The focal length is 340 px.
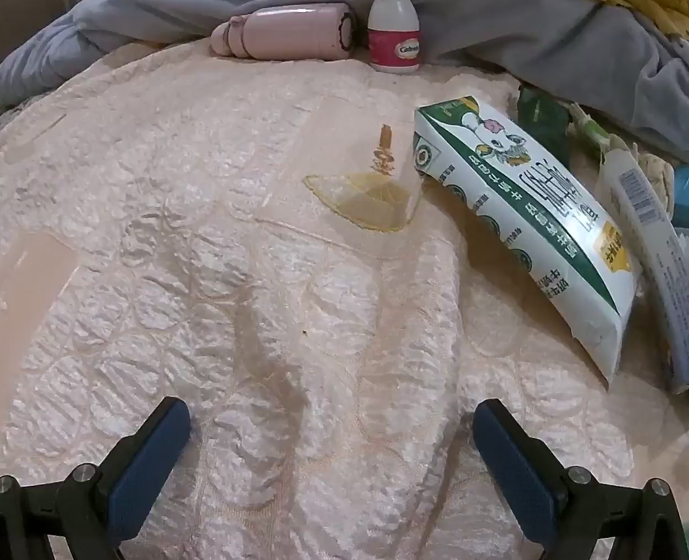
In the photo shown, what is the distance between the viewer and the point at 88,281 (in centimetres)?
11.1

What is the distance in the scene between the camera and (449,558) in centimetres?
6.6

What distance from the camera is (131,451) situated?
0.203ft

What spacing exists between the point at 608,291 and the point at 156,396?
163 millimetres

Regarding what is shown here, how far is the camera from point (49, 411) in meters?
0.077

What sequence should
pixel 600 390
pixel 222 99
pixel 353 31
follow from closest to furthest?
pixel 600 390, pixel 222 99, pixel 353 31

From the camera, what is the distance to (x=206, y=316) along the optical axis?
107 mm

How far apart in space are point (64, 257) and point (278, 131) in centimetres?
13.3

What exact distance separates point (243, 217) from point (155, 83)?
0.223 metres

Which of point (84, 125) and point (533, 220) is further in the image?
point (84, 125)

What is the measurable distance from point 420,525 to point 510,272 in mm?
104

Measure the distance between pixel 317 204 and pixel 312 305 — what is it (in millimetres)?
54

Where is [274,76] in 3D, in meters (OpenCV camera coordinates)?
(-0.055, -0.166, 0.235)

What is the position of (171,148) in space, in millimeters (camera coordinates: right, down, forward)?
(-98, -78, 167)

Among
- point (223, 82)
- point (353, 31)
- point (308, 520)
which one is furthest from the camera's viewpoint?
point (353, 31)

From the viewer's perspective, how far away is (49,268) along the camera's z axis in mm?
112

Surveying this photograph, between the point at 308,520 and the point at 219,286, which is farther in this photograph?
the point at 219,286

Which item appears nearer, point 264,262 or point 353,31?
point 264,262

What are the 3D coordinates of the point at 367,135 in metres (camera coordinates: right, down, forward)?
(0.014, -0.085, 0.186)

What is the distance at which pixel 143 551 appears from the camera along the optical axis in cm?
6.1

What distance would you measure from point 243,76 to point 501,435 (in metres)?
0.292

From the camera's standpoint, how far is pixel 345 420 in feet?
0.286

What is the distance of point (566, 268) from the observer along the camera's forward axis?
0.107 metres
